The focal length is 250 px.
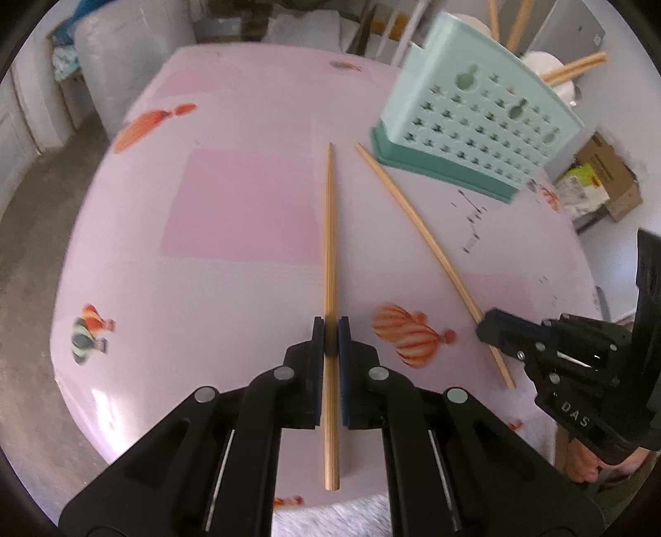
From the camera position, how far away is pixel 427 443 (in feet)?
0.155

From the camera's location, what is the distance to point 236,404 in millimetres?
68

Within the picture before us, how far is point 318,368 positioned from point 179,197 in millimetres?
138

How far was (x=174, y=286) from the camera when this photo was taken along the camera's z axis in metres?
0.118

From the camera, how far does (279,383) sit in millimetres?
72

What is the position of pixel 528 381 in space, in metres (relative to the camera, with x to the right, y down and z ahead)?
(0.161, 0.098, 0.145)

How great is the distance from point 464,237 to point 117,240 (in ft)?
0.850

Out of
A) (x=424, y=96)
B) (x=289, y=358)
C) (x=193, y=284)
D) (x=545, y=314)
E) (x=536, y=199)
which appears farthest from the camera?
(x=536, y=199)

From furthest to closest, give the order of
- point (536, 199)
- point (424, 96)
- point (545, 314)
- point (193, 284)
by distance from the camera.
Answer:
point (536, 199) → point (545, 314) → point (424, 96) → point (193, 284)

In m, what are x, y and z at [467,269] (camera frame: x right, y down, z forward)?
(0.105, 0.005, 0.177)

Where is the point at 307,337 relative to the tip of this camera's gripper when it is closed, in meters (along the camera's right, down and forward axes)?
(-0.013, 0.003, -0.005)

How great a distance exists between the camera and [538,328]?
4.53 inches

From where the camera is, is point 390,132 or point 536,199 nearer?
point 390,132

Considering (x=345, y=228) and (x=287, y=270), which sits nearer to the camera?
(x=287, y=270)

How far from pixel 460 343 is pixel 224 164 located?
0.205 metres

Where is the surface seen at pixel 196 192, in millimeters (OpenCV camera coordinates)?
(-90, -46, 146)

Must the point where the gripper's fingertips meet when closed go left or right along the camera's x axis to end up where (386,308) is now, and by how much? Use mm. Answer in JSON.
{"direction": "right", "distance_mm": 32}

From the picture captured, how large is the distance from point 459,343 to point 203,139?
0.244m

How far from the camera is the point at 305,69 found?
269mm

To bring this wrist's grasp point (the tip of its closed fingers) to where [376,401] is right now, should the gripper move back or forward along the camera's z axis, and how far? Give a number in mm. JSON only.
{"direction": "back", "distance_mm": 60}

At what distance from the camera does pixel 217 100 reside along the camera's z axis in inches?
7.76

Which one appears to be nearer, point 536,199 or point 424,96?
point 424,96

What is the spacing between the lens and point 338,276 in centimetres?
14.7

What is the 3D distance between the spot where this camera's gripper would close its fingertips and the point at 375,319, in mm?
27

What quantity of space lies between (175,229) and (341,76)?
30.0cm

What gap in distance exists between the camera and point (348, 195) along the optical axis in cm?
17.7

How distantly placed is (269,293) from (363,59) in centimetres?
45.2
